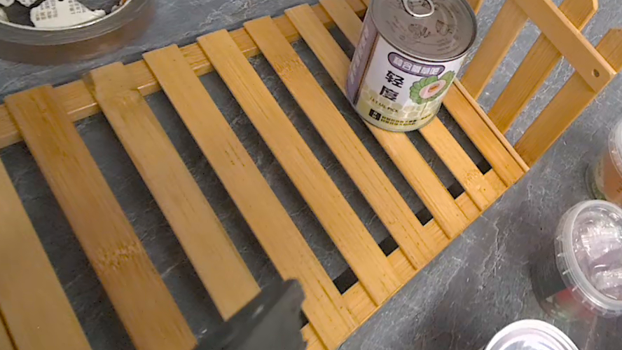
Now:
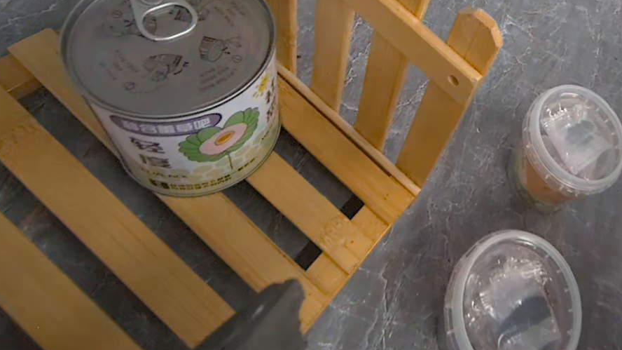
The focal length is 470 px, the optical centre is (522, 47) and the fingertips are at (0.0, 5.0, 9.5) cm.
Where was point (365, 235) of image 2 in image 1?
[493, 188]
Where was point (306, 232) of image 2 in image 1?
[455, 174]
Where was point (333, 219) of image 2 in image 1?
[472, 171]
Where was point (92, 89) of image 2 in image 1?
[382, 34]
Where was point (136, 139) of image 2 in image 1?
[391, 73]
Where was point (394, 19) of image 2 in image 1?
[562, 27]
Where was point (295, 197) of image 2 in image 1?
[448, 149]
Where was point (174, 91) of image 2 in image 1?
[424, 46]
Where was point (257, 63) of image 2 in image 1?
[467, 42]
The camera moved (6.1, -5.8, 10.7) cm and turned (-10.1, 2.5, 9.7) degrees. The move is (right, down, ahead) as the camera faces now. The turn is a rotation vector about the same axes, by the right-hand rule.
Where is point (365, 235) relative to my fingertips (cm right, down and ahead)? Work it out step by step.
Match in image 1: (493, 188)
Lens distortion: small
With the camera's turn undone = (493, 188) rotated by (10.1, -2.5, -9.7) degrees = (490, 106)
Parallax in y = 106 - 235 = -129 px
Pixels from centre = 106 - 47 = 59 px
Depth = (focal length × move down - pixels from centre × move ahead) / parallax = (470 × (-5.8) - 59 × 10.7) / (-129) = (-2726 - 631.3) / (-129) = -3357.3 / (-129) = 26.0 cm
Right of the camera ≈ -8.7 cm
Down from the camera ≈ 9.7 cm
Offset = (right, down, depth) - fingertips = (-8.7, 9.7, 26.0) - (0.0, 5.0, 9.5) = (-8.7, 4.7, 16.5) cm
Between the fingers? no
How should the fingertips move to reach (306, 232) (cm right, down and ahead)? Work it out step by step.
Match in image 1: (455, 174)
Lens distortion: small
With the camera's turn undone = (455, 174) rotated by (10.1, -2.5, -9.7) degrees = (451, 100)
Parallax in x = 451 - 306 = 145 px
Pixels from centre = 451 - 522 = -71 px
Depth = (focal length × move right - pixels from centre × move ahead) / parallax = (470 × 6.1 - (-71) × 10.7) / 145 = (2867 - (-759.7)) / 145 = 3626.7 / 145 = 25.0 cm
Right of the camera ≈ -11.5 cm
Down from the camera ≈ 9.2 cm
Offset = (right, down, depth) - fingertips = (-11.5, 9.2, 25.0) - (0.0, 5.0, 9.5) = (-11.5, 4.2, 15.5) cm
Between the fingers? no
